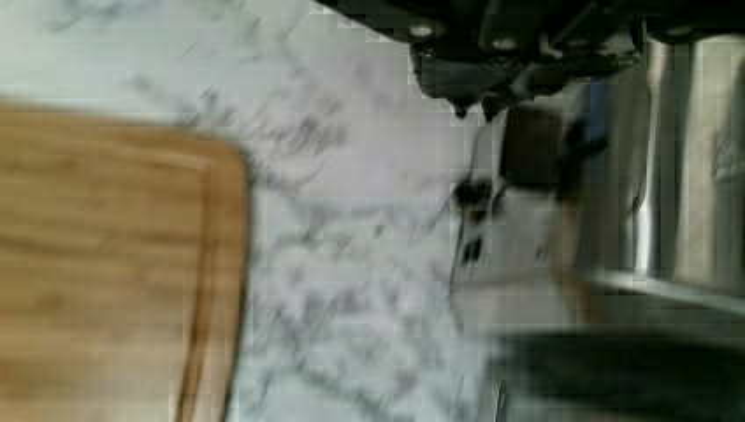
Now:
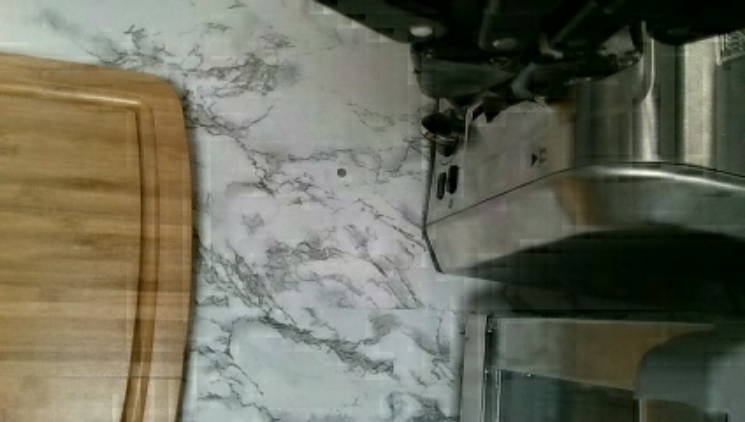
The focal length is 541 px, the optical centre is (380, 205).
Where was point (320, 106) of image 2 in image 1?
[364, 168]
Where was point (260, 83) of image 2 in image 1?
[315, 143]
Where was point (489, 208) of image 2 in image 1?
[504, 285]
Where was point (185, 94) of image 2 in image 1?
[248, 152]
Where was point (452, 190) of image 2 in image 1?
[474, 260]
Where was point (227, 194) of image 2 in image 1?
[274, 249]
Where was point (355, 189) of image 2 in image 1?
[390, 245]
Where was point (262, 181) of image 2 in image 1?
[307, 237]
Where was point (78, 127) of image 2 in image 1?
[154, 186]
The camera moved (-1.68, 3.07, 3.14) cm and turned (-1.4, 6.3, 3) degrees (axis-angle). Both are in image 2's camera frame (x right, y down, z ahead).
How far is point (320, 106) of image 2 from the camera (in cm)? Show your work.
Same point in image 1: (364, 168)
Lens distortion: small
Without the rotation = (364, 168) rotated by (1.4, -6.3, -3) degrees = (302, 157)
Parallax in y = 157 - 106 = 51 px
Pixels from centre = 157 - 205 = -48 px
Depth = (focal length * move down - pixels from centre * move ahead) / parallax = (541 * 3.07 - (-48) * 3.14) / 51 = (1660.87 - (-150.72)) / 51 = 1811.59 / 51 = 35.5 cm
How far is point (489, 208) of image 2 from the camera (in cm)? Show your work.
Same point in image 1: (504, 285)
Lens distortion: small
Without the rotation = (504, 285) rotated by (1.4, -6.3, -3) degrees = (446, 265)
Parallax in y = 265 - 208 = 57 px
Pixels from centre = 265 - 205 = 60 px
Depth = (focal length * move down - pixels from centre * move ahead) / parallax = (541 * 3.07 - 60 * 3.14) / 57 = (1660.87 - 188.4) / 57 = 1472.47 / 57 = 25.8 cm
